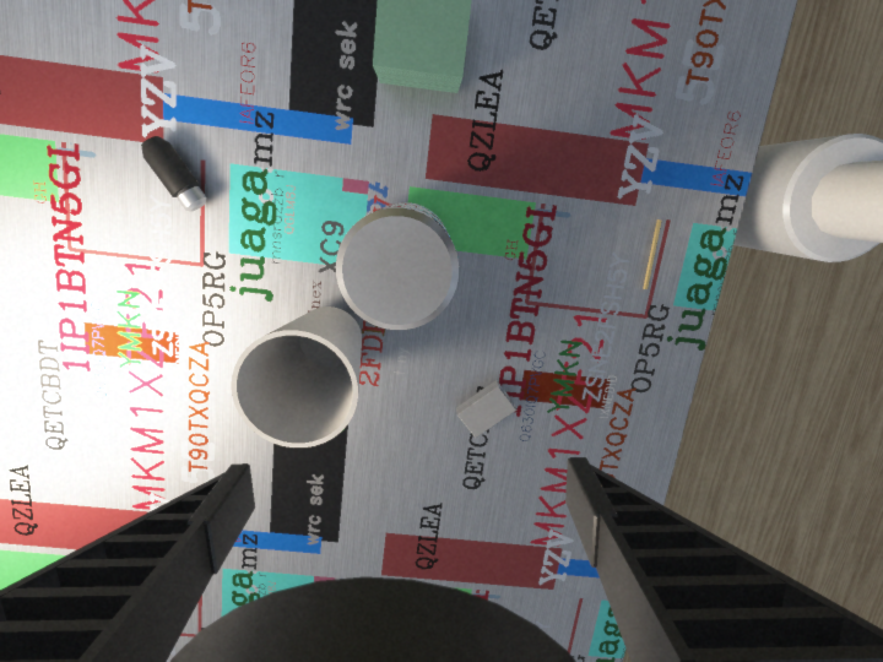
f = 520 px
Question: how far should the hand go to the side and up or down to be in front of the driver bit at column 653, row 254
Answer: You'd go 17.0 cm to the right and 2.9 cm up.

Question: In the approach direction, what's the distance between the fingertips and the plug at column 173, row 173?
Answer: The plug at column 173, row 173 is 24.8 cm ahead.

Question: What side-to-side motion aligns the claw with point column 228, row 4?
Answer: It comes to 13.3 cm to the left.

